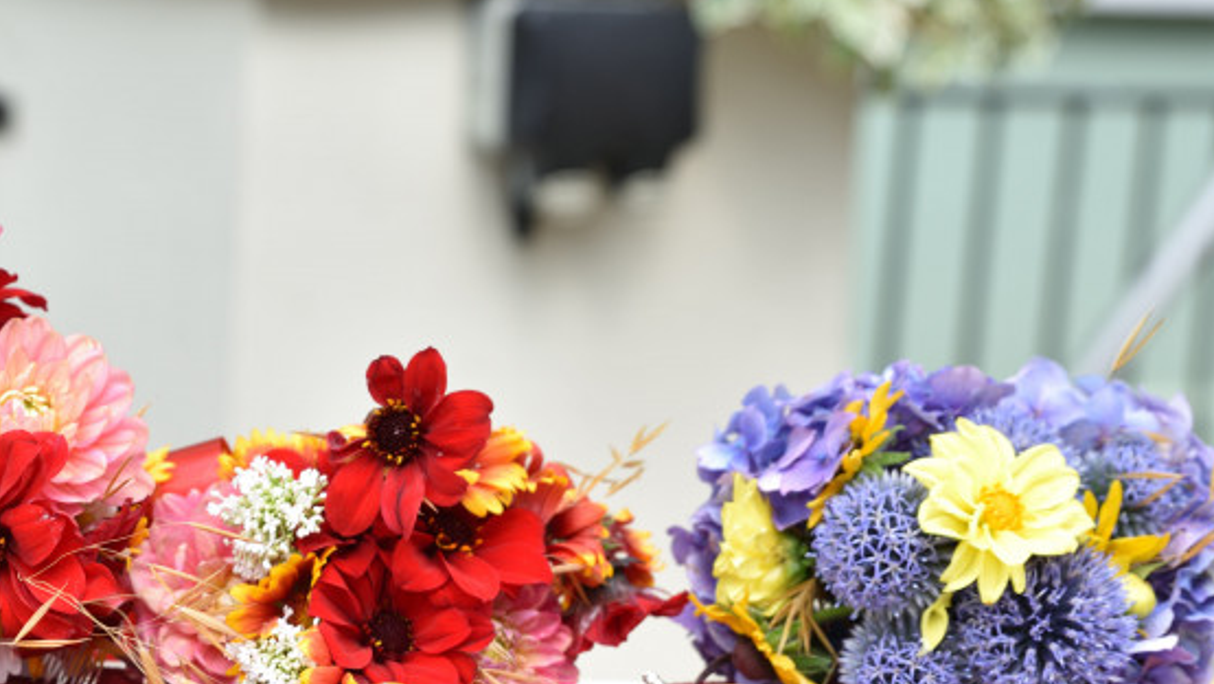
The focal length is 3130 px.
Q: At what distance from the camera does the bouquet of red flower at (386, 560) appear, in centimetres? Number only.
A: 94.4
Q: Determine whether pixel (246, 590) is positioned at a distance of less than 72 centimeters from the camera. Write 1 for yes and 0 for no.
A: 0
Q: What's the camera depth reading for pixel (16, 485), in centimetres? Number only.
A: 93.3
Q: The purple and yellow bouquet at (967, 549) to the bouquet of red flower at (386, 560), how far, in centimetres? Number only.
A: 18.6
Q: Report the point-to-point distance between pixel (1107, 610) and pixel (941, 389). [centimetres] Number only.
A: 9.2
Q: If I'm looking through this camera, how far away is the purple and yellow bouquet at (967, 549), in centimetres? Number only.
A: 98.0
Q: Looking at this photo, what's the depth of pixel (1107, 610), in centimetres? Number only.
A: 99.8
